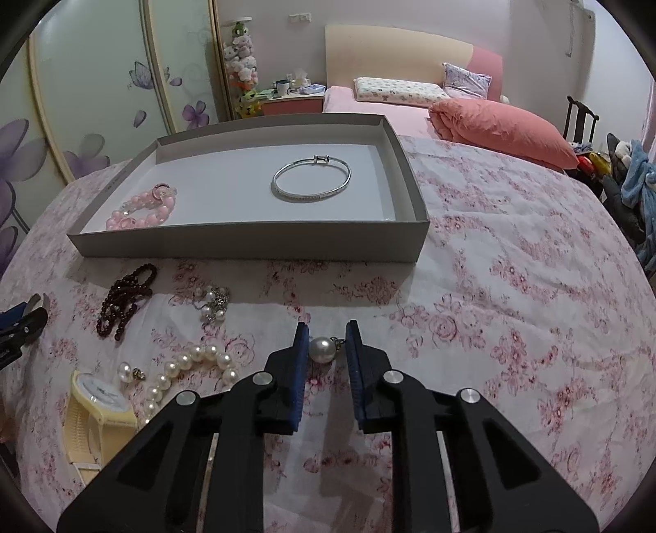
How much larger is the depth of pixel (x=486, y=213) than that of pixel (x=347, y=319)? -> 5.8 cm.
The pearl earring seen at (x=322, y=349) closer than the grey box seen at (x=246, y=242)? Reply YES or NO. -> YES.
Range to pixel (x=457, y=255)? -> 16.4 cm.
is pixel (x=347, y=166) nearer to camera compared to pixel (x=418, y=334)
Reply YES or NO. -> NO.
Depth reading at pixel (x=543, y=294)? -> 13.8 cm.
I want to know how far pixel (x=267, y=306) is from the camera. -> 14.4 cm.
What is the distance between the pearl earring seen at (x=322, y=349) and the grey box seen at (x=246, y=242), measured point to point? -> 7.9 cm.
